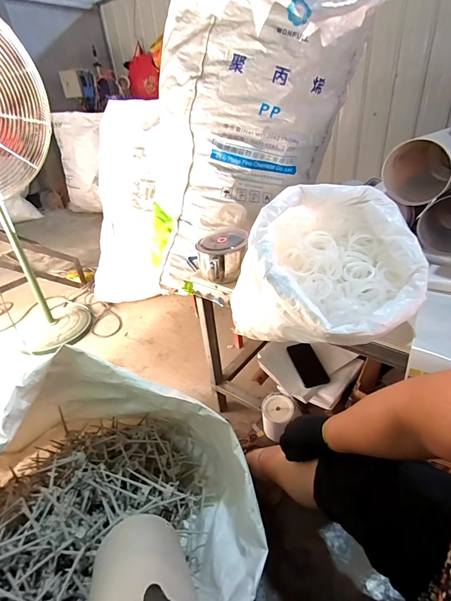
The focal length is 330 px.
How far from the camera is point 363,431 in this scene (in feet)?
1.431

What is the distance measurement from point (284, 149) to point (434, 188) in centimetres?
47.9

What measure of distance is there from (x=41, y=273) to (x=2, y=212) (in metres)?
0.624

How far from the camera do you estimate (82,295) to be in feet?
7.031

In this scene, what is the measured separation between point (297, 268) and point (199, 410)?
417 mm

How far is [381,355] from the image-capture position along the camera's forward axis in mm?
705

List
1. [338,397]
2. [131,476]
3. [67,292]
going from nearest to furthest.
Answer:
[131,476], [338,397], [67,292]

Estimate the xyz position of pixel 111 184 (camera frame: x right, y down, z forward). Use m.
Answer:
(-0.603, -0.617, 1.740)

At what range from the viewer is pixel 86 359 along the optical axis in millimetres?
753

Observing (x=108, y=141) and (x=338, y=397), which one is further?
(x=108, y=141)

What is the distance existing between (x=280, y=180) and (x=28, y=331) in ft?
4.623

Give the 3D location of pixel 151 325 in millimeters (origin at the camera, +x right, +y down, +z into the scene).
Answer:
(-413, 140, 1826)

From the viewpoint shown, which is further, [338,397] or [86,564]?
[338,397]

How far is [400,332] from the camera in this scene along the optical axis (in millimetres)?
674

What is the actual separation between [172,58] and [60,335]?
1.376 meters

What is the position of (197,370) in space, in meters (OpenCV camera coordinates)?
(-0.128, 0.319, 1.486)

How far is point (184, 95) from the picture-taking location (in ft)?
3.465

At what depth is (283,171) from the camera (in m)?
1.162

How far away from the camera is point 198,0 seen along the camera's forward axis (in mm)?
942

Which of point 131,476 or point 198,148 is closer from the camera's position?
point 131,476

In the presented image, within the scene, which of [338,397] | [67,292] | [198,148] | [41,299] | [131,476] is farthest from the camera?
[67,292]

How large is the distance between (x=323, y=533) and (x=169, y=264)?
0.994 meters

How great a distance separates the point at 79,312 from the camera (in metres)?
1.906
